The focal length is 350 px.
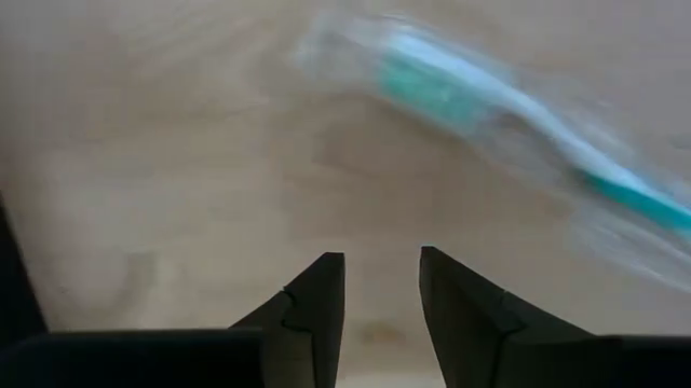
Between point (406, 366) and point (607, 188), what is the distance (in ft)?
0.33

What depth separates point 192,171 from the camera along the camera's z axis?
0.14 meters

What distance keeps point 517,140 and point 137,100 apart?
14.4 cm

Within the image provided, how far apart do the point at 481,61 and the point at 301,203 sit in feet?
0.26

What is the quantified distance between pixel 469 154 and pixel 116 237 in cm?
15.7

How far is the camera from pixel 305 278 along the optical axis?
0.269 feet

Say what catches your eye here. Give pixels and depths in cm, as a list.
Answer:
- teal-and-white toothbrush (475, 102): 11.4 cm

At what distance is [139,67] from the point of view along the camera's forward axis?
13.6 cm

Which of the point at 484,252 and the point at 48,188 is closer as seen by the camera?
the point at 484,252

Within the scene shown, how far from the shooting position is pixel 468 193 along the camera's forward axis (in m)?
0.12

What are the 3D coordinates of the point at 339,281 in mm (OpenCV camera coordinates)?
(-2, 20, 85)

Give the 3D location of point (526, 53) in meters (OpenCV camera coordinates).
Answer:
(0.055, -0.045, 0.108)

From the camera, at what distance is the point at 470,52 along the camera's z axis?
0.11 meters

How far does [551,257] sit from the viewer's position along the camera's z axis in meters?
0.12

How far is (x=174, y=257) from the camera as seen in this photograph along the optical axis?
0.15 metres

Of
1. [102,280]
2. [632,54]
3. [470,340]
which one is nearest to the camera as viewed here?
[470,340]

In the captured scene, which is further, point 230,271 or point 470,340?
point 230,271

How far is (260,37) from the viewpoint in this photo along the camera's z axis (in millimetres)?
124
